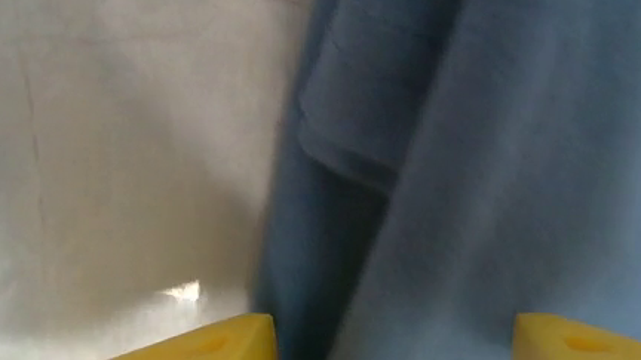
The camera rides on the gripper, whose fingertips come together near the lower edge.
distance gripper fingertips→the cloth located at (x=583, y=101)? Reply in plain English. -> The cloth sits 2.1 in from the gripper's fingertips.
